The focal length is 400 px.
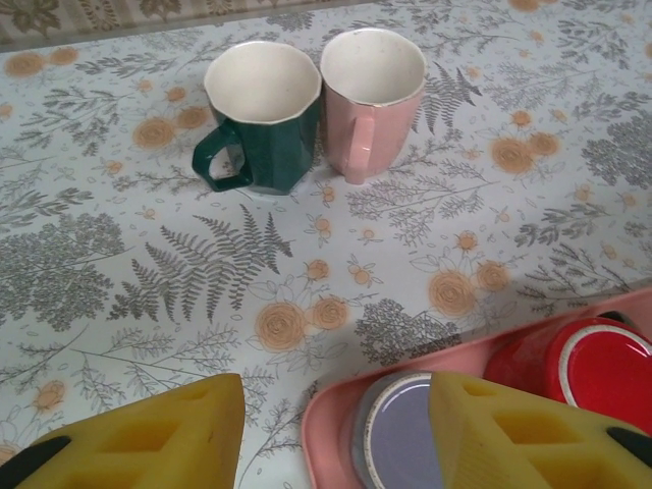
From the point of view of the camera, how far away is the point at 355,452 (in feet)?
0.722

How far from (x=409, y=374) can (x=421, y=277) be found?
0.438 feet

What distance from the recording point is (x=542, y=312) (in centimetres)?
33.6

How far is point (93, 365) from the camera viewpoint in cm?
30.0

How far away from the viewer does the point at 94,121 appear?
40.2 cm

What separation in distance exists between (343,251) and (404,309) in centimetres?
7.3

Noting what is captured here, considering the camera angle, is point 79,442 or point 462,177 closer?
point 79,442

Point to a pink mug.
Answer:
(372, 97)

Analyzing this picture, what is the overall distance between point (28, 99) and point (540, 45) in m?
0.590

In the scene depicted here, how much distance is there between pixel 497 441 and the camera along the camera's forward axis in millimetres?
61

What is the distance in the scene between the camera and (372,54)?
12.64 inches

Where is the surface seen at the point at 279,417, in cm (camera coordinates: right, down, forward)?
(-3.7, 12.7, 29.1)

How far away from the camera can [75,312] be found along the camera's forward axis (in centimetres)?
31.6

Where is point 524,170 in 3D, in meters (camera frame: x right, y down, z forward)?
(0.198, -0.076, 0.402)

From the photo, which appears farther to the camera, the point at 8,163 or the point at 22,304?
the point at 8,163

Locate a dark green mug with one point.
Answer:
(260, 117)

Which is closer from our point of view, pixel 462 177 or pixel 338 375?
pixel 338 375

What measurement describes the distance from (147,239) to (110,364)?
10.7 cm

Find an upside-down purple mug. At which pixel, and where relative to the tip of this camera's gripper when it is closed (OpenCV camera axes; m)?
[402,434], offset (0.037, 0.066, 0.115)

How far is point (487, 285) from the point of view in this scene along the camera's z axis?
0.344m
